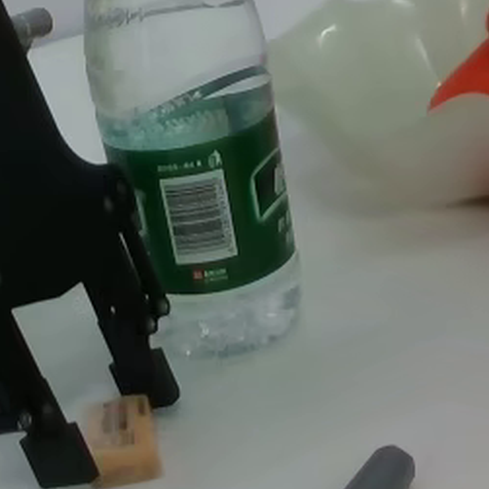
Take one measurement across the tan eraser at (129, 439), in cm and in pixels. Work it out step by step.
Actual size ≈ 2.1 cm
Opposite edges: (89, 446), (156, 435)
Size in the image = √((156 − 89)² + (446 − 435)²) = 68 px
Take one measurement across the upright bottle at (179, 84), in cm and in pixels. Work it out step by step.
Actual size ≈ 5.7 cm
Opposite edges: (92, 99), (267, 70)
Size in the image = √((267 − 92)² + (99 − 70)²) = 177 px
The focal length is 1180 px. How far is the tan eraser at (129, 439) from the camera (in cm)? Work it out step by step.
Distance = focal length × actual size / size in the image = 1180 × 2.1 / 68 = 36.4 cm
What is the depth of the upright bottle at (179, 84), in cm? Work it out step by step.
Distance = focal length × actual size / size in the image = 1180 × 5.7 / 177 = 38.0 cm
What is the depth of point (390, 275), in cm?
44.3
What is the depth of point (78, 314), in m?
0.471
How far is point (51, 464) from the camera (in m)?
0.348
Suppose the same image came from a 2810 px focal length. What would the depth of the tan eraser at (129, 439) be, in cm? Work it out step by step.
Distance = focal length × actual size / size in the image = 2810 × 2.1 / 68 = 86.8 cm
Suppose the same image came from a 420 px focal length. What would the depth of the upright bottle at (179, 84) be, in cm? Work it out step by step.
Distance = focal length × actual size / size in the image = 420 × 5.7 / 177 = 13.5 cm
